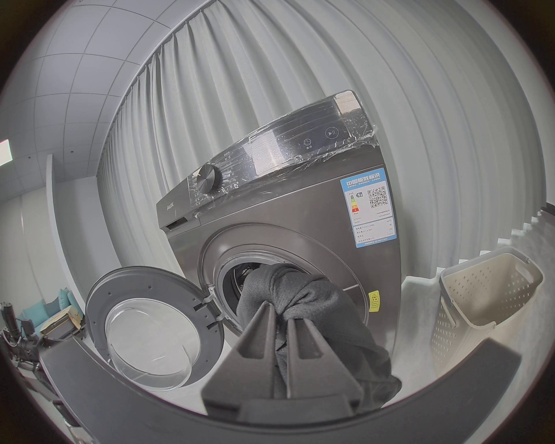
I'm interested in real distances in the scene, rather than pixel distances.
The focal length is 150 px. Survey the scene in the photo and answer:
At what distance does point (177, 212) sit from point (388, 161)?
0.879m

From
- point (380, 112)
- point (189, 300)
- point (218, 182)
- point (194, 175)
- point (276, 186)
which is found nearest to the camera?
point (276, 186)

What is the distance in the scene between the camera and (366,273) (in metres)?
0.227

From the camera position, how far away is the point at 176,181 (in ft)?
3.350

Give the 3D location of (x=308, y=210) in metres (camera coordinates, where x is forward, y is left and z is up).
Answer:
(0.235, -0.049, 0.017)

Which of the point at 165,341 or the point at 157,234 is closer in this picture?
the point at 165,341

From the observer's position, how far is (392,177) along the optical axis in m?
0.609

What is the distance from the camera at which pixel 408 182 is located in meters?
0.594

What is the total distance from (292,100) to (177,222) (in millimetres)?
801

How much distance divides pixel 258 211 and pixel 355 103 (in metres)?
0.234

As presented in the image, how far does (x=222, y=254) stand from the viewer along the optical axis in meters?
0.352

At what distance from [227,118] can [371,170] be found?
95.5 cm

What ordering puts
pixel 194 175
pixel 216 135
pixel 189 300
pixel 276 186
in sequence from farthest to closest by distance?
1. pixel 216 135
2. pixel 189 300
3. pixel 194 175
4. pixel 276 186

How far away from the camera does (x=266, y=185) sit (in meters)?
0.245

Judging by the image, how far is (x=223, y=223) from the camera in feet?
1.003

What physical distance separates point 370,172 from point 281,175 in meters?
0.132

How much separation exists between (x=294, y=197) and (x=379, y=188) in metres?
0.130

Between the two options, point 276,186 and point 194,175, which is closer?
point 276,186

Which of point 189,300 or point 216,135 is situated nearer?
point 189,300

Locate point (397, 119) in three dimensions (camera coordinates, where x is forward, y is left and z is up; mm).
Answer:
(518, -583, 499)

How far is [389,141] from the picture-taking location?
1.934ft

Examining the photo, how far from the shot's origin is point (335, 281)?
26.0cm

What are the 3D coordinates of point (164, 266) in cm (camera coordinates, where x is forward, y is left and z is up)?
(139.9, 128.1, -51.0)
